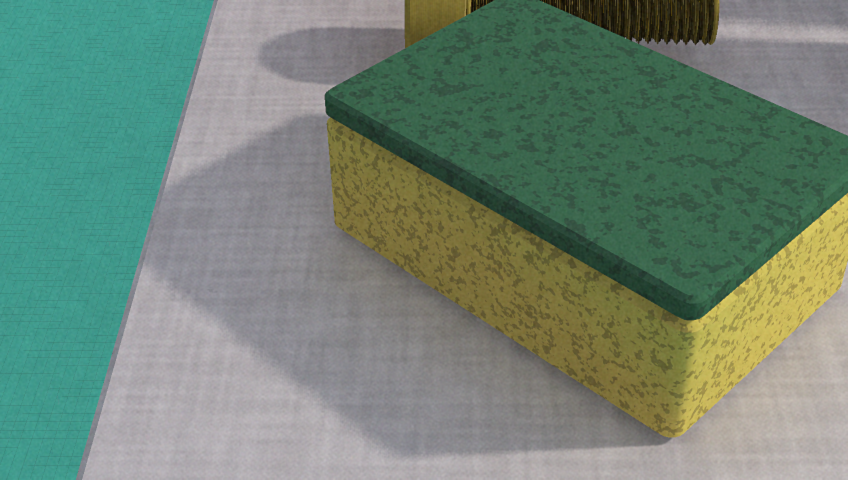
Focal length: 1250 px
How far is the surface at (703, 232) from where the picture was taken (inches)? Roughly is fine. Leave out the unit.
9

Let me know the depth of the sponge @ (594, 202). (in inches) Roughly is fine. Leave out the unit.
9

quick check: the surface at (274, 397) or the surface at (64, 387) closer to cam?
surface at (274, 397)

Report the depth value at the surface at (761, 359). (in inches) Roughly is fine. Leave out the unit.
10

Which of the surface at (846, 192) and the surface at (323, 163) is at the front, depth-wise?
surface at (846, 192)

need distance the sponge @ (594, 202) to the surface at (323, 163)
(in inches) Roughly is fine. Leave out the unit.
4

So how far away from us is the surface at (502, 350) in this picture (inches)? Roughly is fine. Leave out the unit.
10

